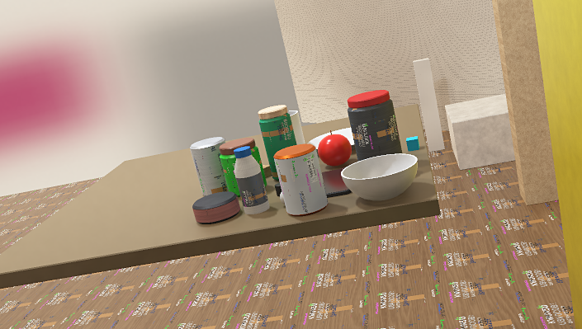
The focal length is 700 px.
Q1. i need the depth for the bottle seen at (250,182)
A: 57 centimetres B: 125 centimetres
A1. B: 125 centimetres

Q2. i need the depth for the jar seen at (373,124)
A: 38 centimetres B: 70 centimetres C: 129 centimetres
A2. C: 129 centimetres

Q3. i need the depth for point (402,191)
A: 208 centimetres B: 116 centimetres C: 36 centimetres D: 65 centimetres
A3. B: 116 centimetres

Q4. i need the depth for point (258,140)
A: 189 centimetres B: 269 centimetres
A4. A: 189 centimetres

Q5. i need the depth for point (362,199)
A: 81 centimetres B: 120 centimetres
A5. B: 120 centimetres

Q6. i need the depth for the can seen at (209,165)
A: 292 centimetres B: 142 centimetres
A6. B: 142 centimetres

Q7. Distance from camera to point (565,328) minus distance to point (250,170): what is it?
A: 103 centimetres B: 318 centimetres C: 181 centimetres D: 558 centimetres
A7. A: 103 centimetres

